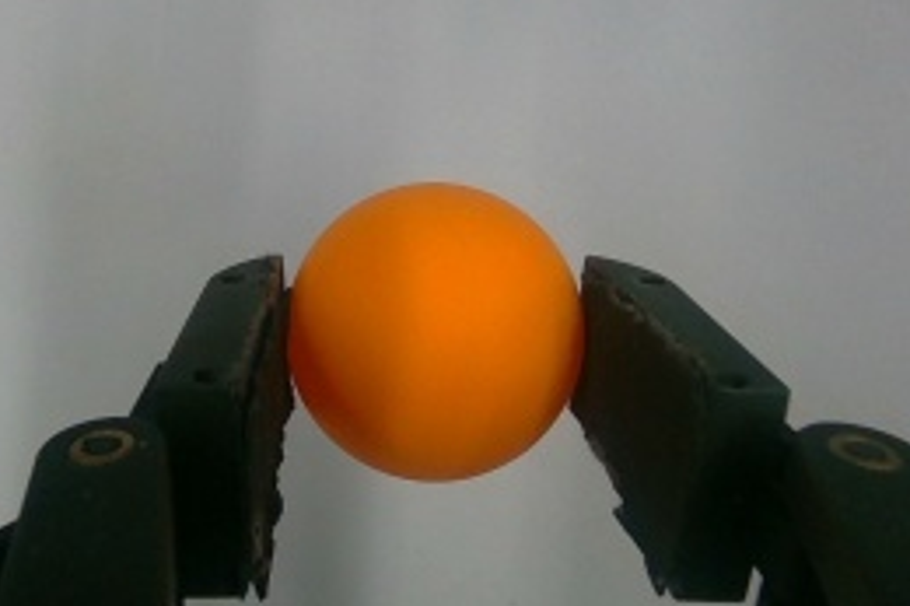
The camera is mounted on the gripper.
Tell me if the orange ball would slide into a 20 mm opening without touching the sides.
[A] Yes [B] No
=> B
